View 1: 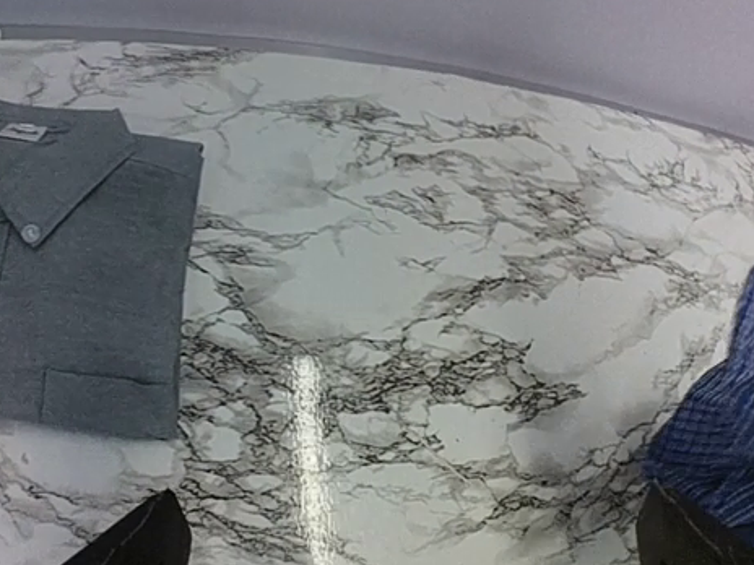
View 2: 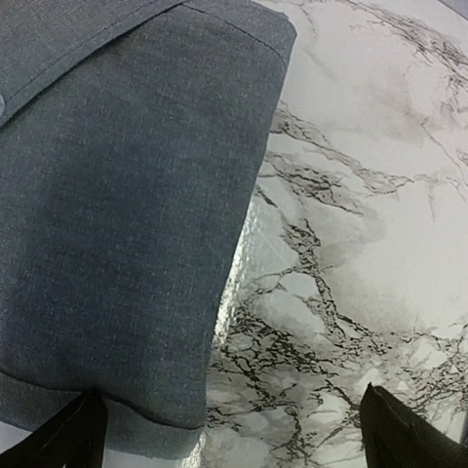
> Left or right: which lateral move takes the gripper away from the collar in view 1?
Right
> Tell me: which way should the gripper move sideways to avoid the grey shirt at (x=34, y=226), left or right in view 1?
Right
